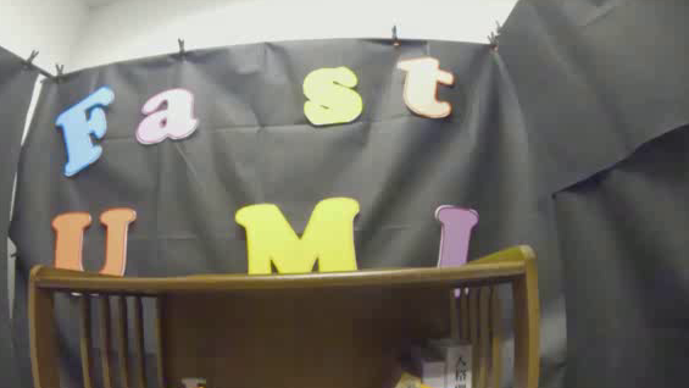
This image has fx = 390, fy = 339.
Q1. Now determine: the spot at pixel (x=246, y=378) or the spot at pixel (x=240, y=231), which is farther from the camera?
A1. My answer is the spot at pixel (x=240, y=231).

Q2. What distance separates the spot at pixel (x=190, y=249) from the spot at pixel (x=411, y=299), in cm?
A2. I get 71.6 cm.

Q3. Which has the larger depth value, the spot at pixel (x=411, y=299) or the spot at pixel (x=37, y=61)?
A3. That would be the spot at pixel (x=37, y=61).

